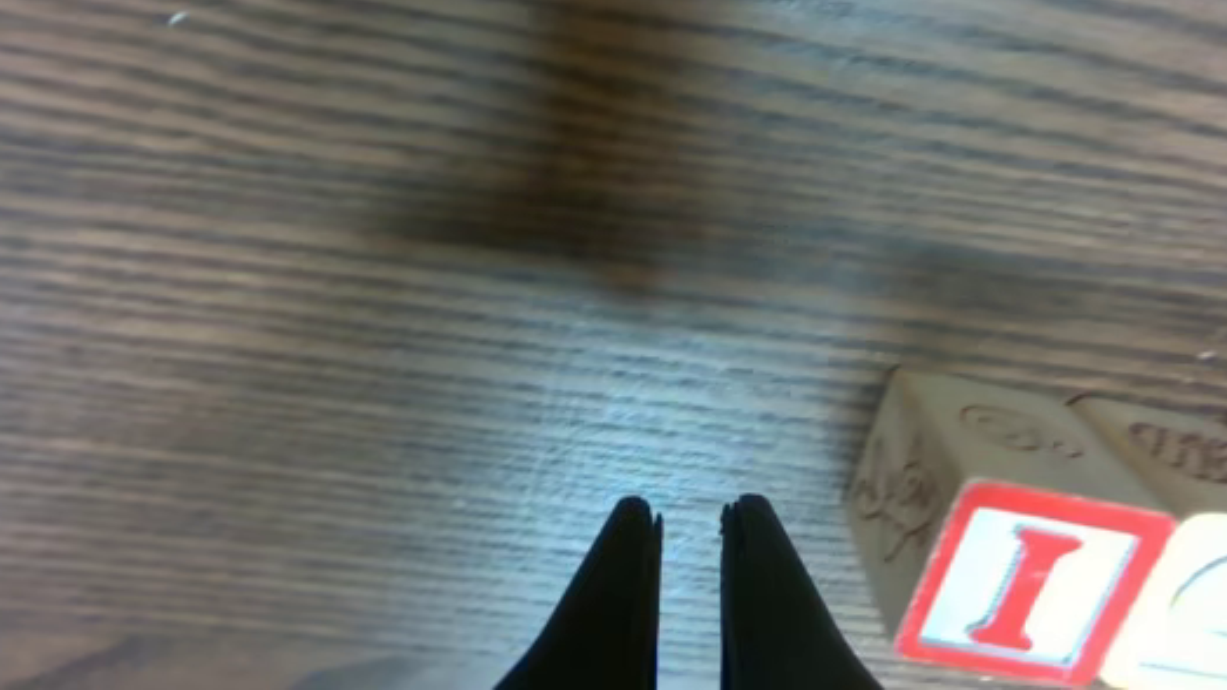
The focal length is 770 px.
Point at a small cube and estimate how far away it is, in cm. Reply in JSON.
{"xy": [1009, 526], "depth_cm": 9.6}
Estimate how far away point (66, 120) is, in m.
0.106
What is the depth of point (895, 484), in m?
0.113
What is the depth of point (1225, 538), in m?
0.098
